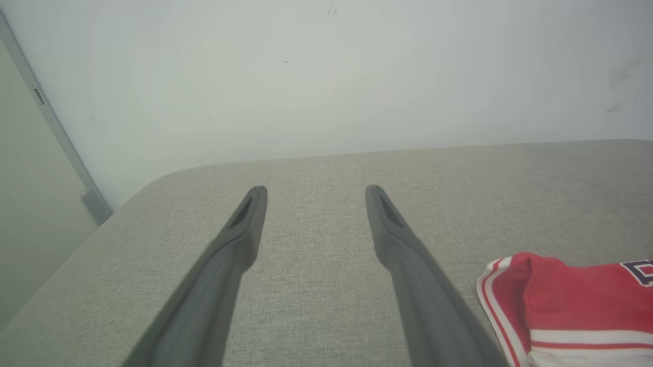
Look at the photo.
What's the camera depth reading for the point at x=486, y=23, in millimeters? Answer in a sentence.
Answer:
From the lens, the point at x=486, y=23 is about 535 mm away.
I'm trying to figure out how much farther back the point at x=275, y=70 is than the point at x=54, y=319. Any idea, in millimeters? Answer in a sentence.
Answer:
The depth offset of the point at x=275, y=70 relative to the point at x=54, y=319 is 348 mm.
how far the point at x=54, y=319 from the point at x=528, y=184
Give it in millimeters. Answer in a sentence.
Answer:
The direct distance between the point at x=54, y=319 and the point at x=528, y=184 works out to 586 mm.
Range to the point at x=597, y=14, in millimeters? Answer in a sentence.
Answer:
The point at x=597, y=14 is at a depth of 523 mm.
